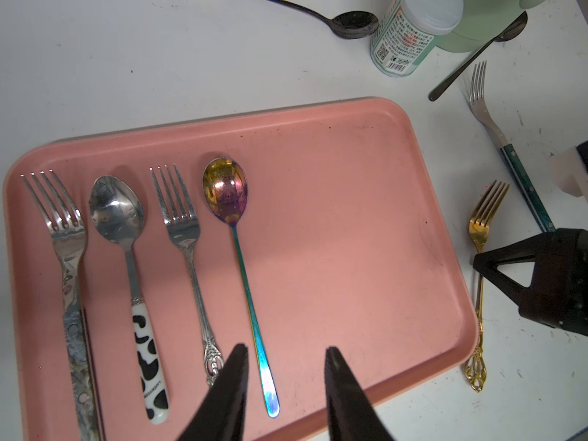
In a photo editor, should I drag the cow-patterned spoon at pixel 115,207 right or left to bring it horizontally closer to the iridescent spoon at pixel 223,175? right
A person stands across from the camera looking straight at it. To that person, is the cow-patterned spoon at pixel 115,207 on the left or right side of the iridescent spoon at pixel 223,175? right
